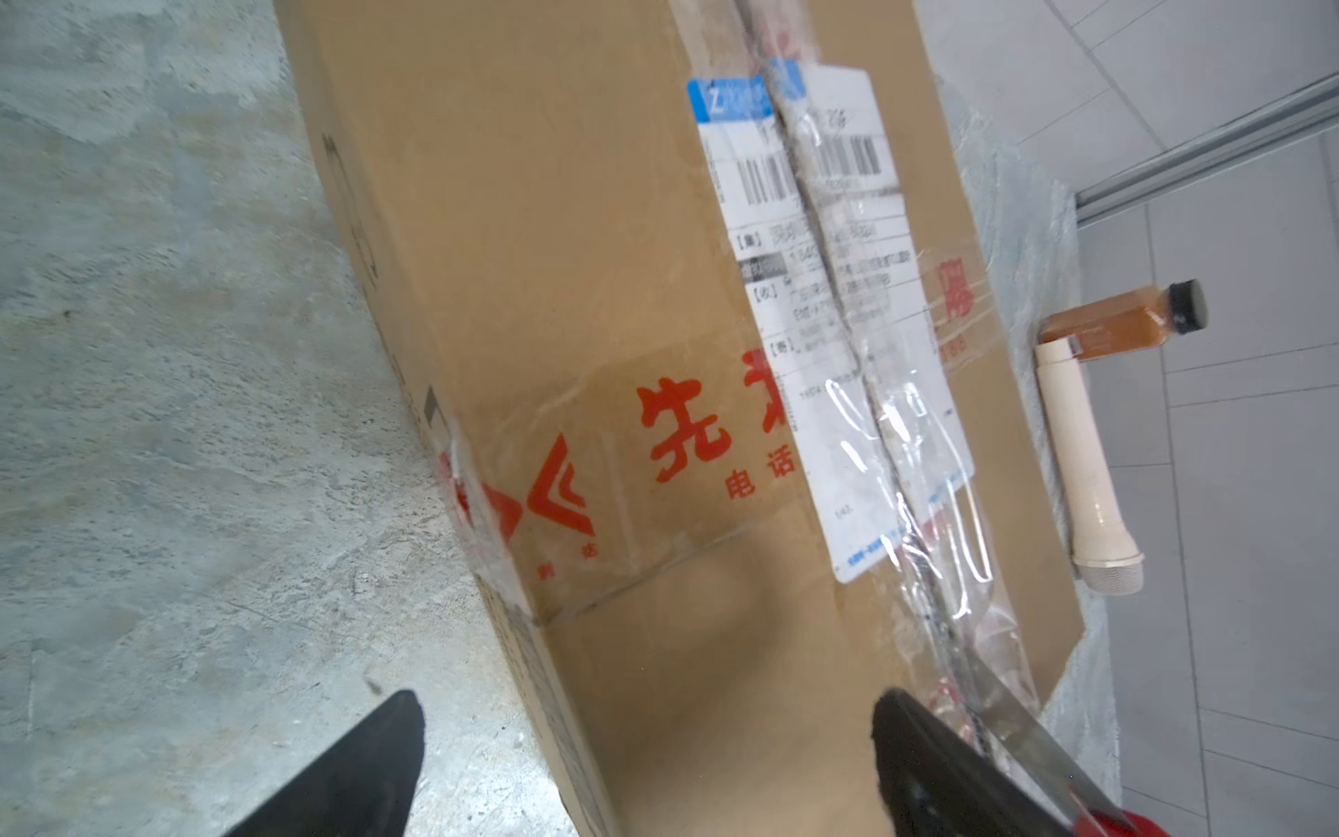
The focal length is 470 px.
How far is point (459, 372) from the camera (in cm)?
8.3
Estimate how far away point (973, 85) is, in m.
0.479
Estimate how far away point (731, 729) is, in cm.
10.1
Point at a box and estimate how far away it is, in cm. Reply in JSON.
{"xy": [513, 167], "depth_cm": 9.1}
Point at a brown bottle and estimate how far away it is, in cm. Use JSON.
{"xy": [1123, 323], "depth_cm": 43.3}
